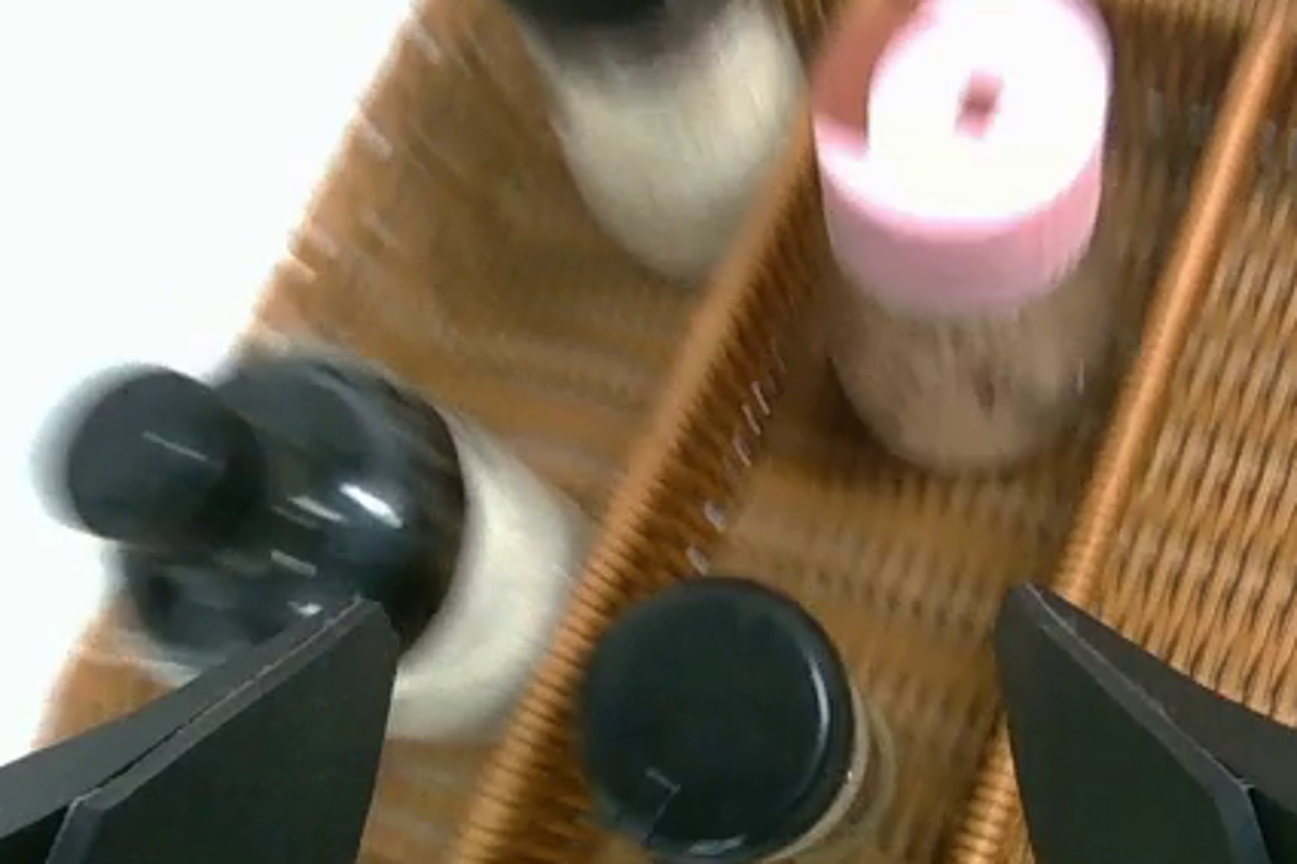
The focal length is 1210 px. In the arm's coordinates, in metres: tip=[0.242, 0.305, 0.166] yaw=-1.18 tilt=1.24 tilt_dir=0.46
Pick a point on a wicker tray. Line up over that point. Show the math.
Wicker tray: at (1194, 282)
Where the gripper would land: (750, 671)
Error right in the picture ≈ 0.081 m
Error up in the picture ≈ 0.081 m
Picture right, in the arm's axes = (cos(yaw), sin(yaw)) = (cos(-1.18), sin(-1.18)) = (0.381, -0.925)
Picture up, in the arm's axes = (-sin(yaw), cos(yaw)) = (0.925, 0.381)
Move = error right × picture right + error up × picture up = 0.081 × (0.381, -0.925) + 0.081 × (0.925, 0.381) = (0.106, -0.044) m
New position = tip + move = (0.242, 0.305) + (0.106, -0.044) = (0.348, 0.261) m
Length of the move = √(0.106² + (-0.044)²) = 0.115 m
Lined up already (within 0.02 m)? 0.115 ≥ 0.02, so no
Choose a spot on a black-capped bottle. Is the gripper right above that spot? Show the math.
Black-capped bottle: at (721, 715)
Where the gripper would land: (750, 671)
Error right in the picture ≈ -0.004 m
Error up in the picture ≈ -0.007 m
Picture right, in the arm's axes = (cos(yaw), sin(yaw)) = (cos(-1.18), sin(-1.18)) = (0.381, -0.925)
Picture up, in the arm's axes = (-sin(yaw), cos(yaw)) = (0.925, 0.381)
Move = error right × picture right + error up × picture up = -0.004 × (0.381, -0.925) + (-0.007) × (0.925, 0.381) = (-0.008, 0.001) m
New position = tip + move = (0.242, 0.305) + (-0.008, 0.001) = (0.234, 0.306) m
Length of the move = √((-0.008)² + 0.001²) = 0.008 m
Lined up (within 0.02 m)? 0.008 < 0.02, so yes
